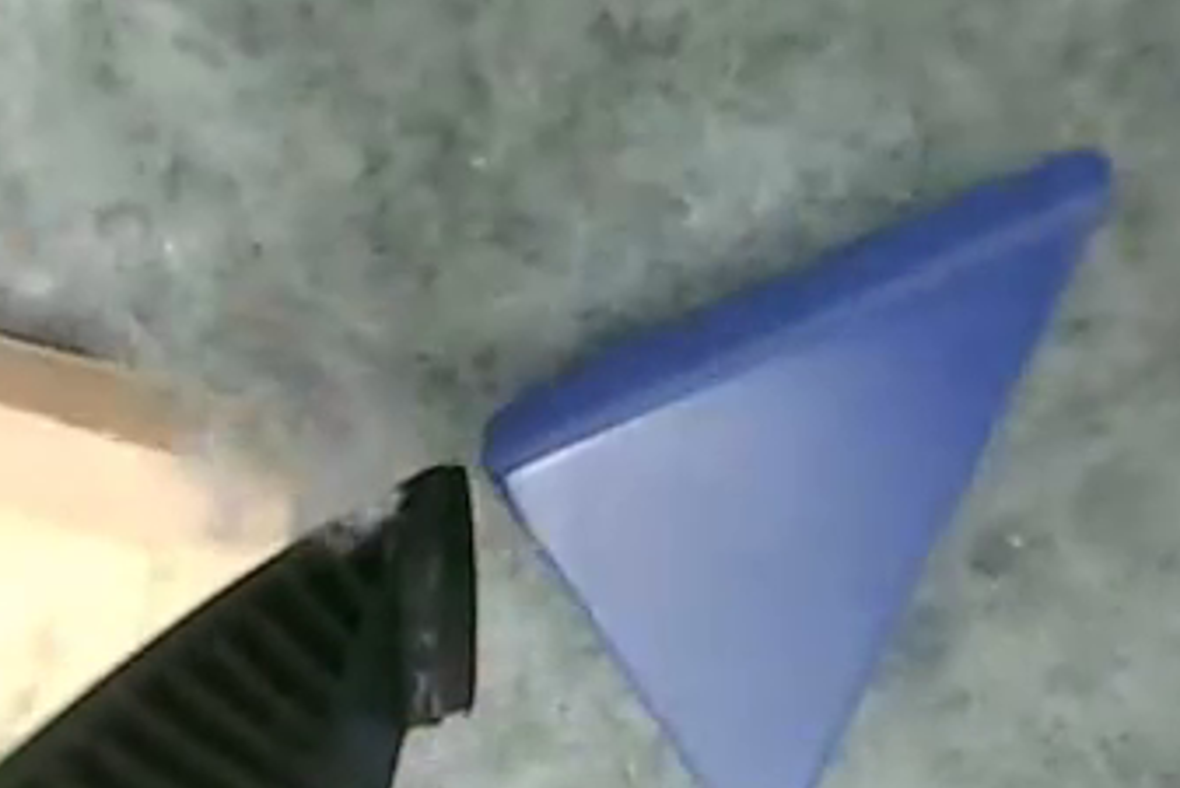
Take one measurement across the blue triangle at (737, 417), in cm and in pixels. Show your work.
Actual span ≈ 2.9 cm
Edges: (605, 351), (947, 521)
Span in the image = √((947 − 605)² + (521 − 351)²) = 382 px
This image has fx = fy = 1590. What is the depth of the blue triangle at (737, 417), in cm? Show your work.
Distance = focal length × actual span ÷ span in the image = 1590 × 2.9 ÷ 382 = 12.1 cm
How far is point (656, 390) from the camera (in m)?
0.116
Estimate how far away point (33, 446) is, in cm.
12.0
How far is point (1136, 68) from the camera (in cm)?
11.1
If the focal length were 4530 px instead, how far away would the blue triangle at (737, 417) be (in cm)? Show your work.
Distance = focal length × actual span ÷ span in the image = 4530 × 2.9 ÷ 382 = 34.4 cm
